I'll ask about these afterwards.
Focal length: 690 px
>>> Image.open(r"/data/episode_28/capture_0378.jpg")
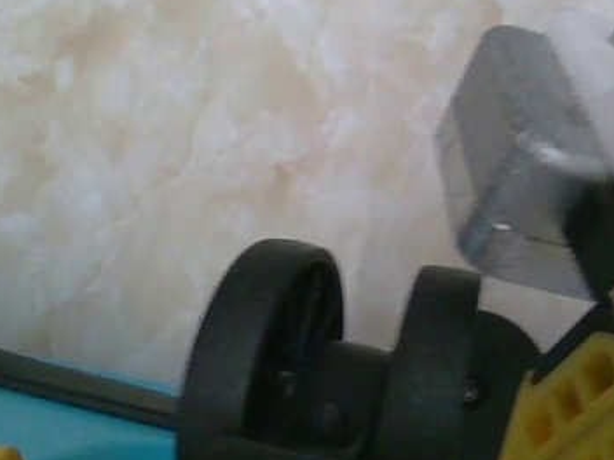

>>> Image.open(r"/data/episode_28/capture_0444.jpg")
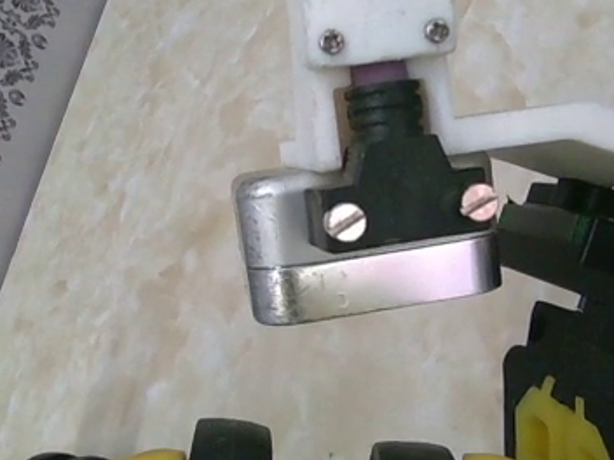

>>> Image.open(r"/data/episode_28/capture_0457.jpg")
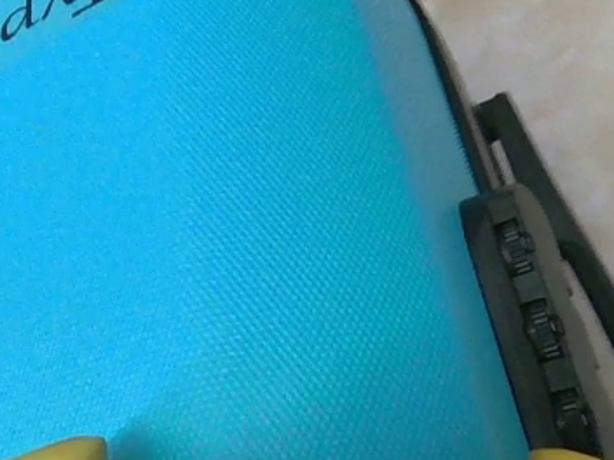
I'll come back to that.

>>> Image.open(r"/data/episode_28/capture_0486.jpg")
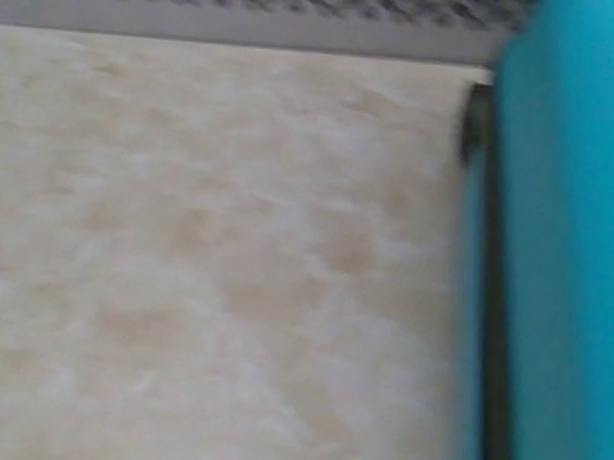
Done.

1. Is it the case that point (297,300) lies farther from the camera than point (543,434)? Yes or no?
yes
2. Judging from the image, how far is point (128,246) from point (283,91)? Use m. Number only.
0.184
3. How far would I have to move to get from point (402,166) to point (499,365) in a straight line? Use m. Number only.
0.243
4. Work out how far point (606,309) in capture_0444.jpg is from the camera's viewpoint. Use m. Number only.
0.119
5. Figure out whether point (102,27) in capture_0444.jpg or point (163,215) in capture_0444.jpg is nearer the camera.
point (163,215) in capture_0444.jpg
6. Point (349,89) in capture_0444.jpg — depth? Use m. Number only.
0.092
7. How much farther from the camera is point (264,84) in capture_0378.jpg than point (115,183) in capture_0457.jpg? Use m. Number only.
0.204
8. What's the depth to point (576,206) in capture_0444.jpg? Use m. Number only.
0.141
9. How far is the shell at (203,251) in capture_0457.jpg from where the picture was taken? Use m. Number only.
0.107
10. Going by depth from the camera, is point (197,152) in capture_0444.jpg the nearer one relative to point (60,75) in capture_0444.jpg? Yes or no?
yes
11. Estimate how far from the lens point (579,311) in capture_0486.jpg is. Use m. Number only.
0.244
